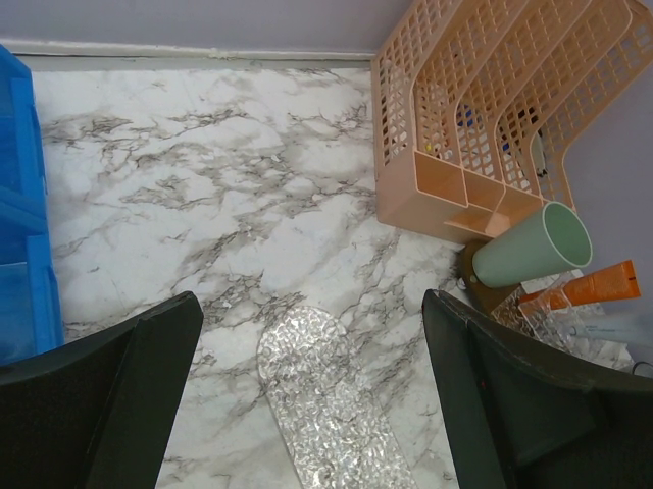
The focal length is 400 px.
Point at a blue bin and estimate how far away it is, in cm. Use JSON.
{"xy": [33, 310], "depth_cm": 29.2}
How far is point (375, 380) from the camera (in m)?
0.459
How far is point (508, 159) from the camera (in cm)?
68.3
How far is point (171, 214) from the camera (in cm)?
42.4
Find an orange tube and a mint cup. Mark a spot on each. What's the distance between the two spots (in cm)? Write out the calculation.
Orange tube: pixel (613, 282), depth ≈ 47.0 cm
Mint cup: pixel (549, 243), depth ≈ 45.2 cm
Offset across the image ≈ 9.9 cm
Depth offset = 47.0 − 45.2 = 1.8 cm
Total distance = √(offset across the image² + depth offset²) = √(9.9² + 1.8²) = 10.1 cm
